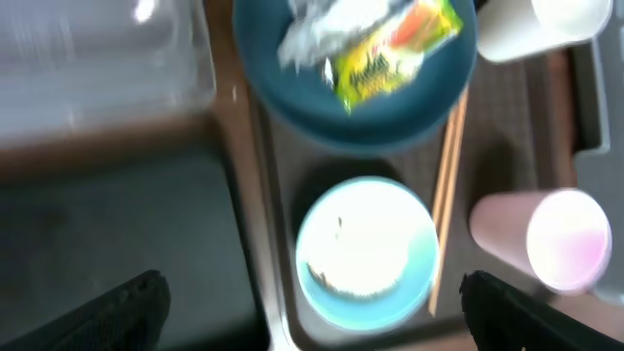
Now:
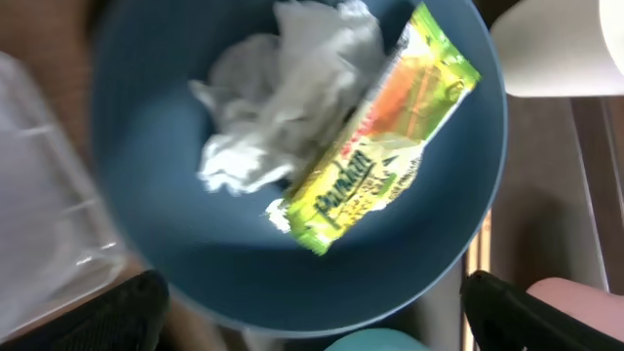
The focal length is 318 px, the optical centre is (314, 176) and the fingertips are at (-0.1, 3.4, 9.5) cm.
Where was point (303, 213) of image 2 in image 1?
[342, 81]
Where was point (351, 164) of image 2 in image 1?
[376, 61]
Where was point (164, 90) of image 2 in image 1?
out of view
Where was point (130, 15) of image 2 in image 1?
out of view
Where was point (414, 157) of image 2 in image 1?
[416, 64]
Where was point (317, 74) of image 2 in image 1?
out of view
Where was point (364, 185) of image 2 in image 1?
[381, 75]
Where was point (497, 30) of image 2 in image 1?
[481, 13]
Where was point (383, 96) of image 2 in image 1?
[402, 24]
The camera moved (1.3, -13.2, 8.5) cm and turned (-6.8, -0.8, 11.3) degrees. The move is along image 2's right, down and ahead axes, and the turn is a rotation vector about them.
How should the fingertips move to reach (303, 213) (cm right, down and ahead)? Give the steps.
Same point in image 1: (342, 81)
Lens distortion: small
With the camera's turn undone = (342, 81) rotated by (6.8, 0.8, -11.3) degrees = (324, 34)
Parallax in y = 34 - 213 = -179 px
Pixels from centre = 34 - 176 = -142 px
Depth = (focal length * move down - pixels from centre * move ahead) / parallax = (318 * (-13.2) - (-142) * 8.5) / (-179) = (-4197.6 - (-1207)) / (-179) = -2990.6 / (-179) = 16.7 cm
Right of the camera = (x - centre x) * depth / focal length = (303 - 314) * 16.7 / 318 = -0.6 cm
Down from the camera = (y - centre y) * depth / focal length = (213 - 176) * 16.7 / 318 = 1.9 cm
Offset = (right, down, depth) - fingertips = (-0.6, 1.9, 16.7) - (-0.1, 3.4, 9.5) = (-0.5, -1.5, 7.2) cm
Between the fingers? no
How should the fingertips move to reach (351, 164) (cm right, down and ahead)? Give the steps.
Same point in image 1: (376, 61)
Lens distortion: small
With the camera's turn undone = (376, 61) rotated by (6.8, 0.8, -11.3) degrees = (355, 5)
Parallax in y = 5 - 164 = -159 px
Pixels from centre = 5 - 176 = -171 px
Depth = (focal length * move down - pixels from centre * move ahead) / parallax = (318 * (-13.2) - (-171) * 8.5) / (-159) = (-4197.6 - (-1453.5)) / (-159) = -2744.1 / (-159) = 17.3 cm
Right of the camera = (x - centre x) * depth / focal length = (351 - 314) * 17.3 / 318 = 2.0 cm
Down from the camera = (y - centre y) * depth / focal length = (164 - 176) * 17.3 / 318 = -0.7 cm
Offset = (right, down, depth) - fingertips = (2.0, -0.7, 17.3) - (-0.1, 3.4, 9.5) = (2.1, -4.1, 7.8) cm
Between the fingers? no
